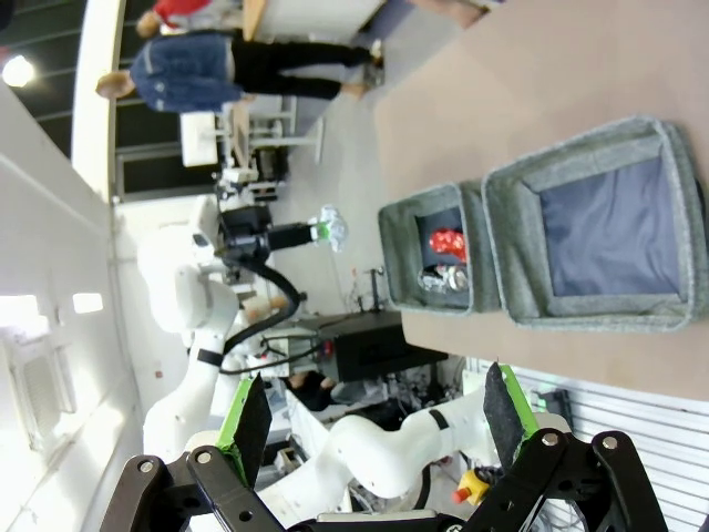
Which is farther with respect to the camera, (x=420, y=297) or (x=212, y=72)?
(x=212, y=72)

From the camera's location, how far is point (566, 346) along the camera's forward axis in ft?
1.779

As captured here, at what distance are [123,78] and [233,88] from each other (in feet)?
2.293

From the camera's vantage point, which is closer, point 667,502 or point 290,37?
point 667,502

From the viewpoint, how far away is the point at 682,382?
0.359 m

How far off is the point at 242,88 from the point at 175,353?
15.033 feet

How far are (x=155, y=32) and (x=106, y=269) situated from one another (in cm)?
316.1

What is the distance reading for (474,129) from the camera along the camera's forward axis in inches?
26.08

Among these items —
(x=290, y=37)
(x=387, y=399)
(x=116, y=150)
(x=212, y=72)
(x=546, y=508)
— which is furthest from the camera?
(x=116, y=150)

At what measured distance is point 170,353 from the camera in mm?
5625

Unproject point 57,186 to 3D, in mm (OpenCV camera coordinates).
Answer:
(-2913, -876, 3223)

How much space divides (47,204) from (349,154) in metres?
2.816

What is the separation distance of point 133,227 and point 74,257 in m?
1.905

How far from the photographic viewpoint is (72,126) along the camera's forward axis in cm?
473.4

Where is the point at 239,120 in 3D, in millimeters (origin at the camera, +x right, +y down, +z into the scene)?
(-1133, -1574, 3842)

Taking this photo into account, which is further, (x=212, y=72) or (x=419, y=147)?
(x=212, y=72)

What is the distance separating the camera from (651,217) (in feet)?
1.255

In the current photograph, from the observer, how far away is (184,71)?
2.028 metres

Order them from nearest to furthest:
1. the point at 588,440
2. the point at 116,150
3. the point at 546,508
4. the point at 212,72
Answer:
the point at 588,440 → the point at 546,508 → the point at 212,72 → the point at 116,150

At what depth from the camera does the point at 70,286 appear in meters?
3.333

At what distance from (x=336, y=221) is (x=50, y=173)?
12.720 feet

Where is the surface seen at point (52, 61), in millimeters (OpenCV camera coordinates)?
(-4432, -3170, 4225)

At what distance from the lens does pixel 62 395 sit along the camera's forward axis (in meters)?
2.586
